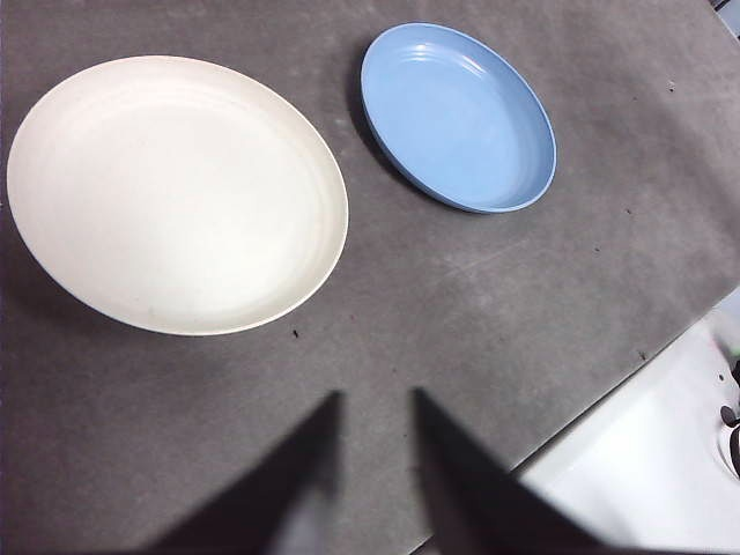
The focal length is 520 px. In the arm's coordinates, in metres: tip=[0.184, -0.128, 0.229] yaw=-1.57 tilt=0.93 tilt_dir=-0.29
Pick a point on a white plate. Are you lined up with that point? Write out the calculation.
White plate: at (176, 193)
Where the gripper would land if it went straight down: (245, 506)
Offset right in the picture ≈ -0.071 m
Offset up in the picture ≈ 0.187 m
Picture right, in the arm's axes = (cos(yaw), sin(yaw)) = (cos(-1.57), sin(-1.57)) = (0.001, -1.000)
Picture up, in the arm's axes = (-sin(yaw), cos(yaw)) = (1.000, 0.001)
Move = offset right * picture right + offset up * picture up = -0.071 * (0.001, -1.000) + 0.187 * (1.000, 0.001) = (0.187, 0.071) m
Target = tip + move = (0.184, -0.128) + (0.187, 0.071) = (0.371, -0.057) m
Distance to move = sqrt(0.187^2 + 0.071^2) = 0.200 m
Lined up (within 0.02 m)? 0.200 >= 0.02, so no
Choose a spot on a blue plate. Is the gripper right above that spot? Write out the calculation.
Blue plate: at (456, 118)
Where the gripper would land if it went straight down: (245, 506)
Offset right in the picture ≈ 0.150 m
Offset up in the picture ≈ 0.339 m
Picture right, in the arm's axes = (cos(yaw), sin(yaw)) = (cos(-1.57), sin(-1.57)) = (0.001, -1.000)
Picture up, in the arm's axes = (-sin(yaw), cos(yaw)) = (1.000, 0.001)
Move = offset right * picture right + offset up * picture up = 0.150 * (0.001, -1.000) + 0.339 * (1.000, 0.001) = (0.339, -0.150) m
Target = tip + move = (0.184, -0.128) + (0.339, -0.150) = (0.523, -0.278) m
Distance to move = sqrt(0.339^2 + (-0.150)^2) = 0.371 m
Lined up (within 0.02 m)? 0.371 >= 0.02, so no
